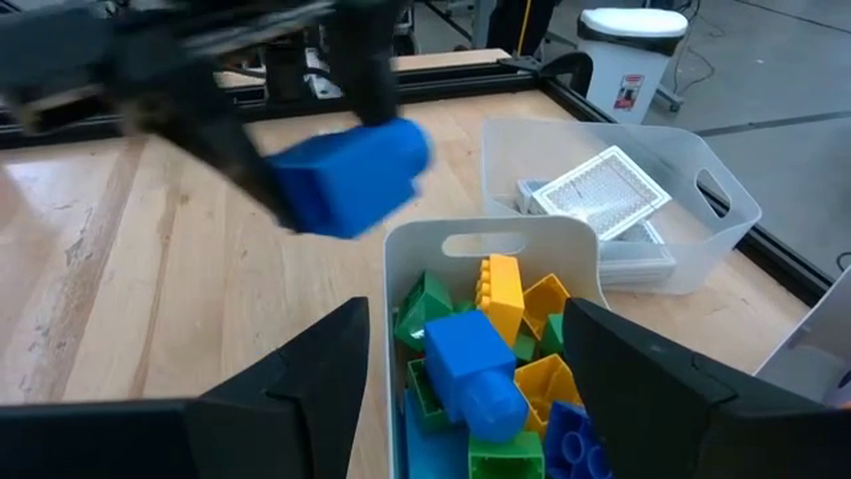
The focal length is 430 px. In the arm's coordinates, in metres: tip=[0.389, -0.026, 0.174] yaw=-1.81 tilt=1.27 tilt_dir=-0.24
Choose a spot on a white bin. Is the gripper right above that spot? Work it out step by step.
White bin: pixel (486, 240)
Going straight down, the gripper lands: below the picture
Offset right in the picture ≈ 0.028 m
Offset up in the picture ≈ 0.156 m
Picture right, in the arm's axes = (cos(yaw), sin(yaw)) = (cos(-1.81), sin(-1.81)) = (-0.237, -0.972)
Picture up, in the arm's axes = (-sin(yaw), cos(yaw)) = (0.972, -0.237)
Move = offset right * picture right + offset up * picture up = 0.028 * (-0.237, -0.972) + 0.156 * (0.972, -0.237) = (0.145, -0.064) m
Target = tip + move = (0.389, -0.026) + (0.145, -0.064) = (0.534, -0.090) m
Length of the move = sqrt(0.145^2 + (-0.064)^2) = 0.158 m
Lined up (within 0.02 m)? 0.158 >= 0.02, so no
